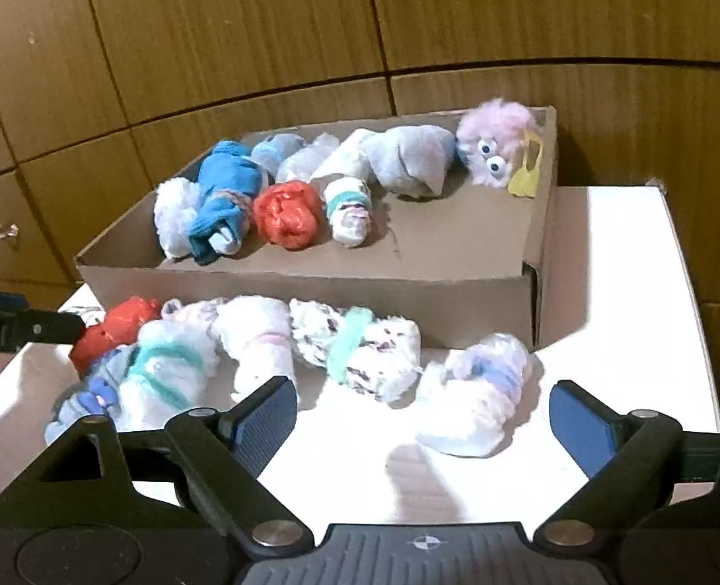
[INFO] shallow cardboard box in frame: yes
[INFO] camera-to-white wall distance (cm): can't see any white wall
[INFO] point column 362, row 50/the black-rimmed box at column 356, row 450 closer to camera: can't see any black-rimmed box
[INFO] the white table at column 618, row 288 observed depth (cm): 24.1
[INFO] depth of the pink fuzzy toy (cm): 32.9
